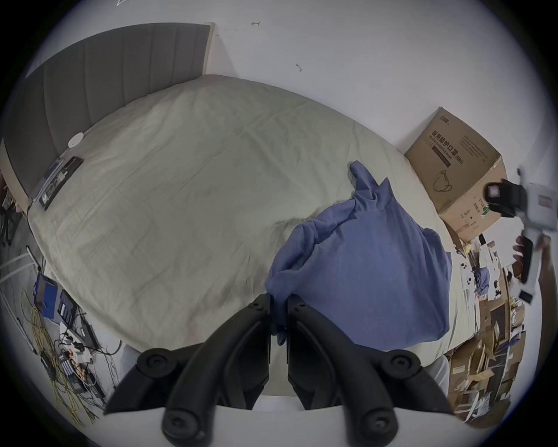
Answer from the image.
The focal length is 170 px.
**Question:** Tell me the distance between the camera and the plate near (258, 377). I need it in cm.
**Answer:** No plate in view.

**Question:** Does the camera see the wide bed near (186, 188) at a greater distance than the point at (349, 161)?
**Answer:** No.

**Question:** What depth does the camera see the point at (341, 193) at? I need it in cm.
**Answer:** 34.0

